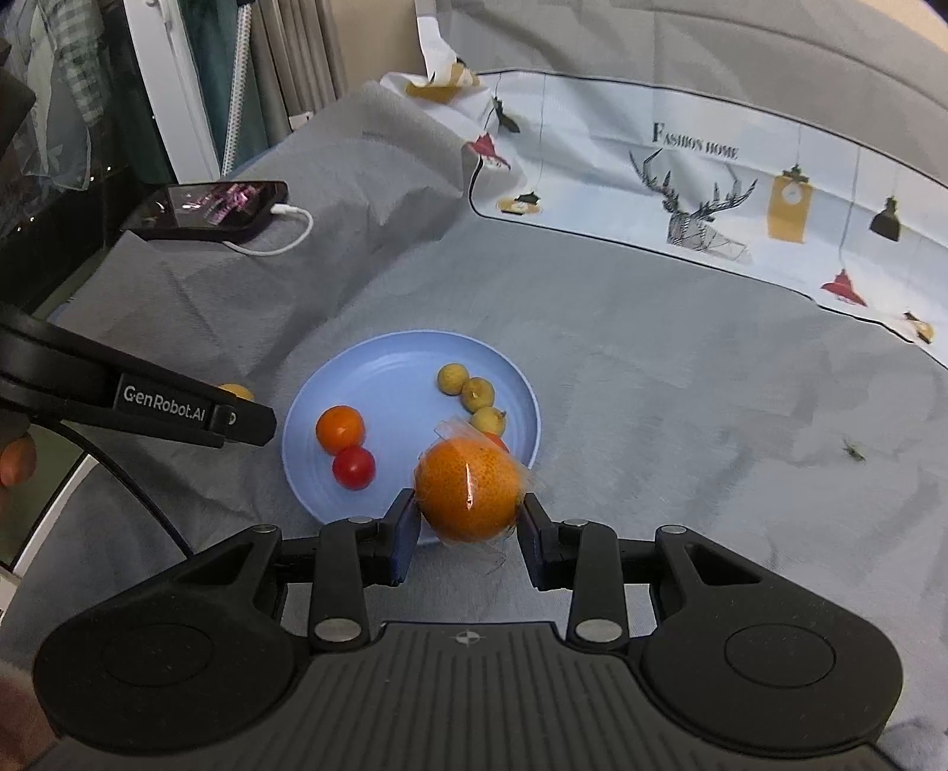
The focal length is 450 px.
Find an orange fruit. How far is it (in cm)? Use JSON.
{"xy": [340, 426], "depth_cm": 31.9}
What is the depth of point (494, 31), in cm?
48.2
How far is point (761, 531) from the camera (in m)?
0.263
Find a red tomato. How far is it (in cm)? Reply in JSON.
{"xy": [354, 467], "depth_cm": 30.4}
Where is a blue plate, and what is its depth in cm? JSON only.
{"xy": [386, 376], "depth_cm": 37.6}
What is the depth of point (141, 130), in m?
1.048
